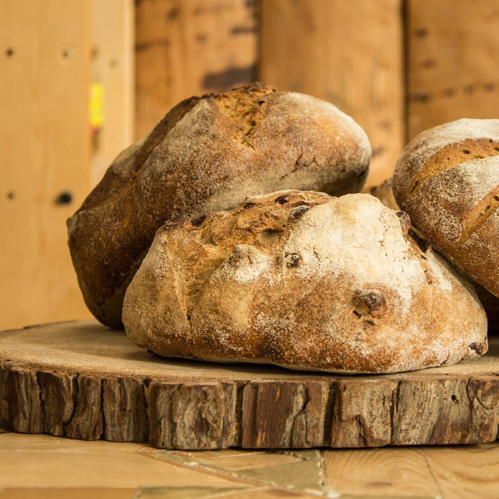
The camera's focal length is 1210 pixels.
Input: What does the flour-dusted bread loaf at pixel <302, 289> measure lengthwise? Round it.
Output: about 8 inches
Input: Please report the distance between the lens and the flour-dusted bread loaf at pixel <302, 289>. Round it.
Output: about 28 inches
